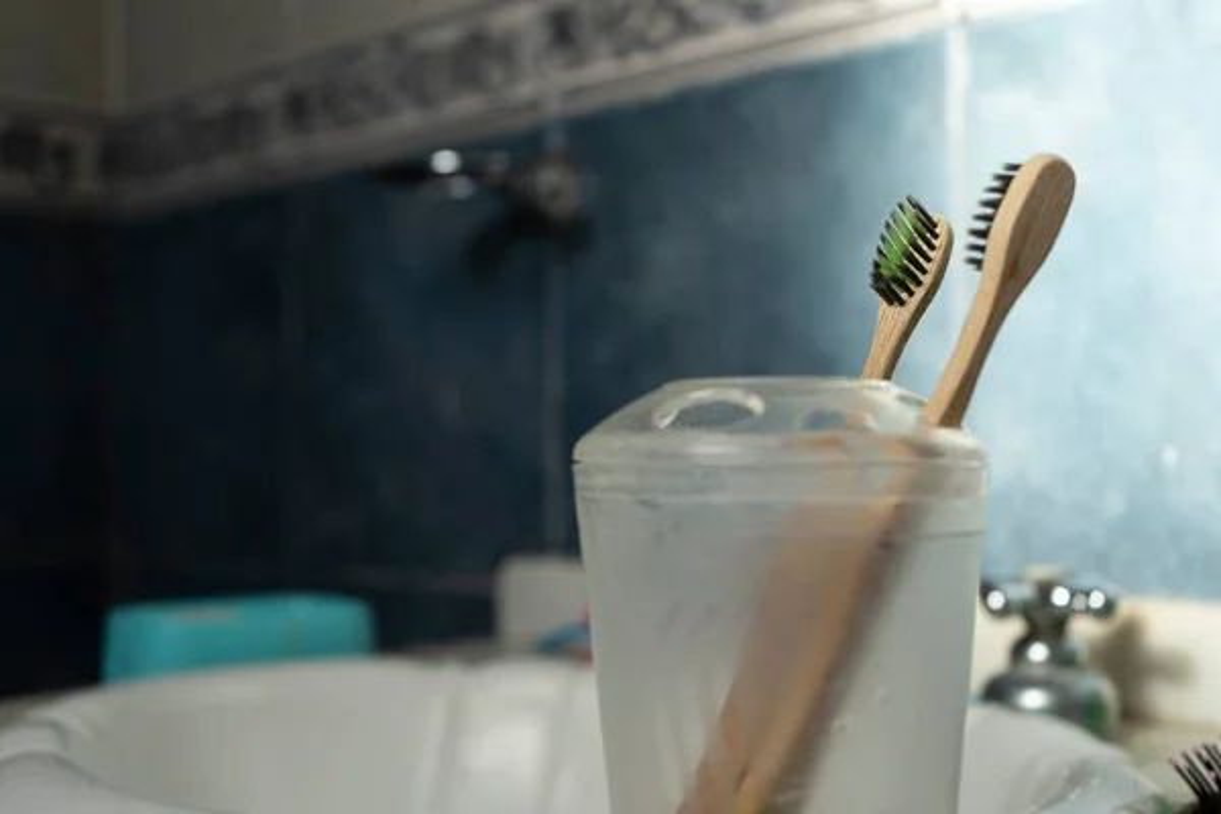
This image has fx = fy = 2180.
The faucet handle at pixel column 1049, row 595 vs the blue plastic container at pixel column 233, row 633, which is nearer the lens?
faucet handle
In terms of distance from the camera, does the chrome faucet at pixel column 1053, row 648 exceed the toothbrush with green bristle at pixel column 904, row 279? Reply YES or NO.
YES
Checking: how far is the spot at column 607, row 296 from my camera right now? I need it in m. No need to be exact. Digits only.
1.00
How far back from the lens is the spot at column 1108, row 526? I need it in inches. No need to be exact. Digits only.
32
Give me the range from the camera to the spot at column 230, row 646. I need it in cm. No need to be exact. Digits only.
96
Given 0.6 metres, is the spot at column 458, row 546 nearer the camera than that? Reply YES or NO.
NO
